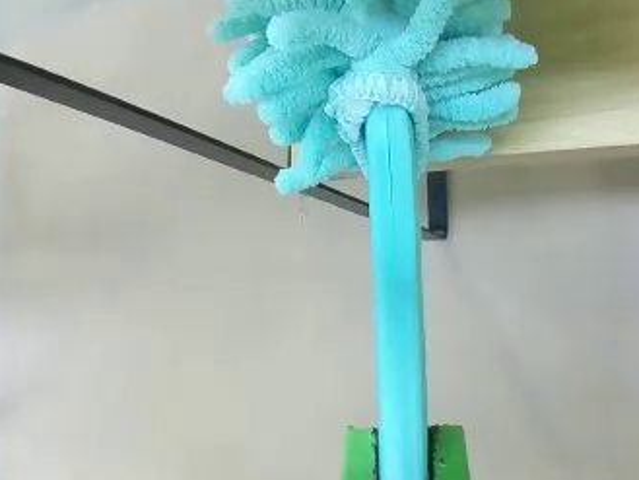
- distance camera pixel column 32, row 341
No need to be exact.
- About 574 millimeters
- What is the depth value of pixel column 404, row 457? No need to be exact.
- About 119 millimeters
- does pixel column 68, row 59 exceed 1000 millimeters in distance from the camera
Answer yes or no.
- No
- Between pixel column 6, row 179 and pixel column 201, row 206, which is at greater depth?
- Pixel column 6, row 179
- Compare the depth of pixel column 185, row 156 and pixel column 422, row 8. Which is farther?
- Pixel column 185, row 156
